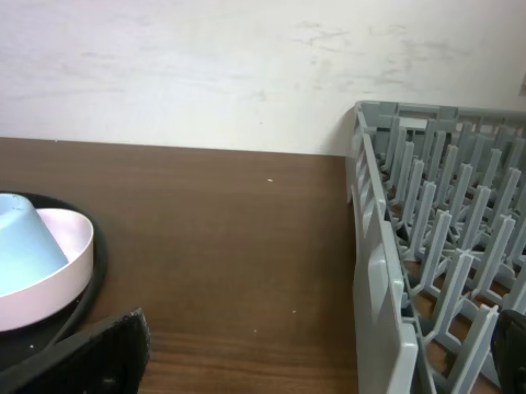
Relative to the gripper, how far over to the left or right is the light-blue cup? Measure in centimetres. Answer: Best guess: 22.6 centimeters left.
Give the distance from the end effector fingertips to the white bowl at [6, 312]. Measure in centimetres. Answer: The white bowl at [6, 312] is 28.6 centimeters away.
In gripper-forward terms, how far away is the light-blue cup from the tips? Measure in centimetres. Answer: Close to 14.9 centimeters.
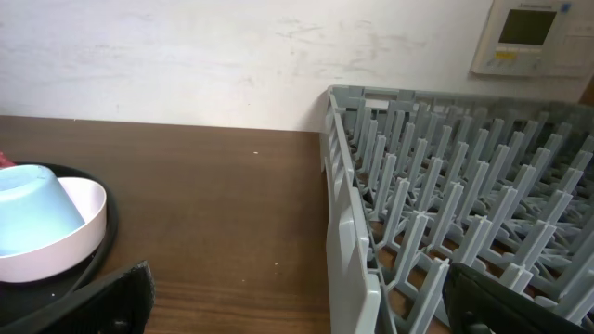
Relative to the gripper, how far over to the left or right is the light-blue cup? Measure in centimetres. Answer: Best guess: 22.6 centimeters left.
Give the distance from the end effector fingertips to the dishwasher rack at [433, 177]. Measure in centimetres. Answer: The dishwasher rack is 32.1 centimeters away.
In gripper-forward terms, how far away is the light-blue cup from the tips? Measure in centimetres. Answer: Close to 14.9 centimeters.
